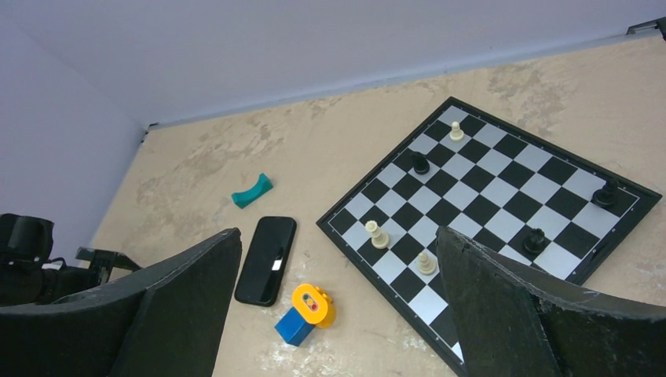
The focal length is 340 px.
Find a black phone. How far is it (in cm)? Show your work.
Position in the image: (257, 287)
Edge pixels: (253, 304), (278, 216)
Span in the image = √((278 − 253)² + (304 − 216)²) = 91 px
Real span ≈ 15.0 cm
Depth = focal length × real span ÷ span in the image = 340 × 15.0 ÷ 91 = 56.0 cm
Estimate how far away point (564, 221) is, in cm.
41.6
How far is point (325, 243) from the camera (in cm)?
54.7
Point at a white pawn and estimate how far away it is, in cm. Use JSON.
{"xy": [380, 239], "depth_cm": 47.8}
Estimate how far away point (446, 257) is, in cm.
13.2
